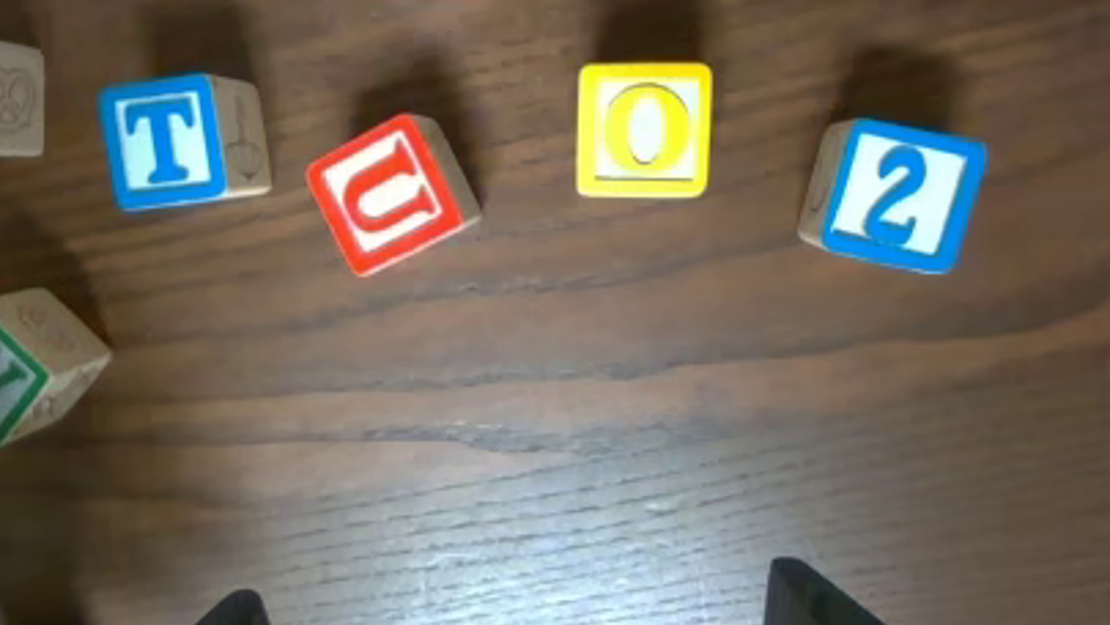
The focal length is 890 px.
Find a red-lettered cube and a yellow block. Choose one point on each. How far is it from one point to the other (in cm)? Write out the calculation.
Red-lettered cube: at (387, 182), depth ≈ 21.3 cm
Yellow block: at (645, 100), depth ≈ 20.0 cm
Difference across the image ≈ 6.2 cm
Depth difference = 21.3 - 20.0 = 1.3 cm
Total distance = √(difference across the image² + depth difference²) = √(6.2² + 1.3²) = 6.3 cm
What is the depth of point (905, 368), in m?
0.23
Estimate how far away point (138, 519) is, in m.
0.27
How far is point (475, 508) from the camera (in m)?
0.26
